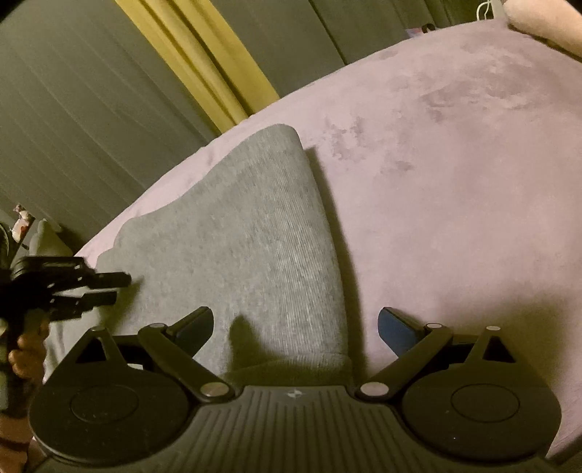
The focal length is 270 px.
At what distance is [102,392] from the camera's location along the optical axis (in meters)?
0.046

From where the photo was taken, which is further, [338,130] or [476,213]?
[338,130]

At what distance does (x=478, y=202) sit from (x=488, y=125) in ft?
0.346

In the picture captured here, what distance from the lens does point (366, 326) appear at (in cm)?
16.5

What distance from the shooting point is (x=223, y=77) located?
42.25 inches

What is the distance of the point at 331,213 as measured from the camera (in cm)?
23.6

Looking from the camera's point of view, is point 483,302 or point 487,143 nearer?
point 483,302

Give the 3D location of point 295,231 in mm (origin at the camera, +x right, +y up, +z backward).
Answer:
(5, 11, -192)

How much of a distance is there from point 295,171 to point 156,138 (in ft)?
4.219

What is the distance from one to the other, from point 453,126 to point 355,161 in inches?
4.47

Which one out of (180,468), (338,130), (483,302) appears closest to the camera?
(180,468)

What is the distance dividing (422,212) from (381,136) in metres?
0.116

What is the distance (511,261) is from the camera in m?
0.131

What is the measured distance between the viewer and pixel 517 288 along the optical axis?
121mm

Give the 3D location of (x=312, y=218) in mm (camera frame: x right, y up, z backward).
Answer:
(18, 21, -196)

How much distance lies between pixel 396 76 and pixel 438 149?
0.201 m

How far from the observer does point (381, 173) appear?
232 millimetres

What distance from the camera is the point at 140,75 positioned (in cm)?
94.7

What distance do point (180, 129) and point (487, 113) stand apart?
4.321 feet

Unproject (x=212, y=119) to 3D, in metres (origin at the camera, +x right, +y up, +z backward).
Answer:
(-0.366, 0.626, -1.185)

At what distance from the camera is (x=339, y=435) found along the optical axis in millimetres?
43

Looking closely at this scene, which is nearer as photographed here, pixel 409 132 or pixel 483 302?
pixel 483 302

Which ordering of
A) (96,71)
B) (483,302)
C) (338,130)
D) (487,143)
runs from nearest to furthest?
(483,302) < (487,143) < (338,130) < (96,71)
